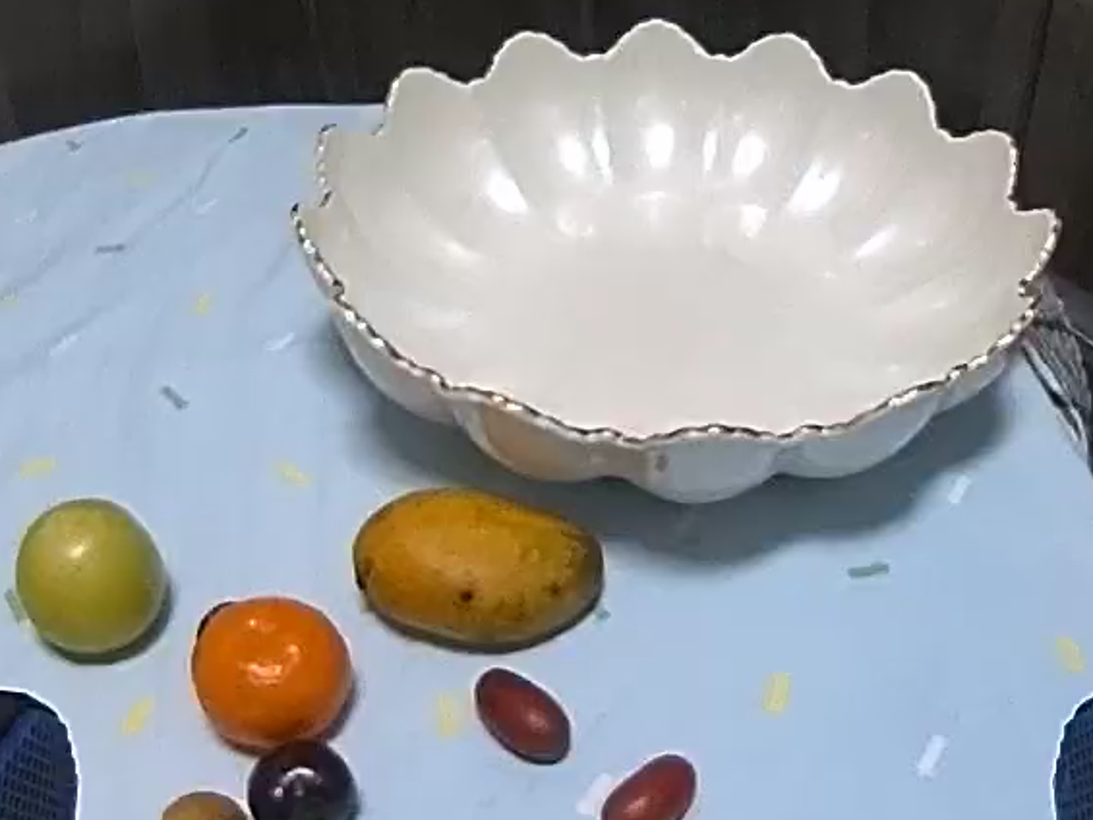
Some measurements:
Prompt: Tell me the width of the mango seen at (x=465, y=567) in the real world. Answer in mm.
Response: roughly 46 millimetres

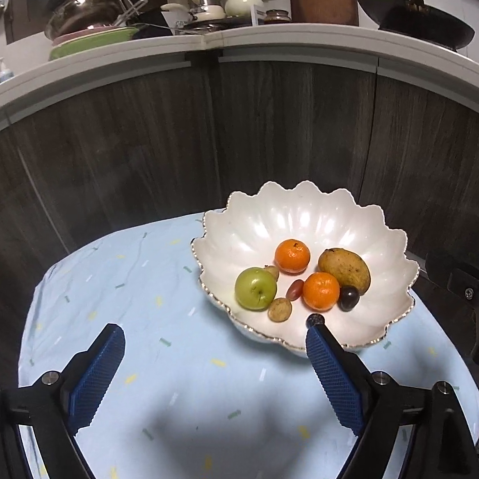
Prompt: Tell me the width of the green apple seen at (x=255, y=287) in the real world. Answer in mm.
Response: roughly 48 millimetres

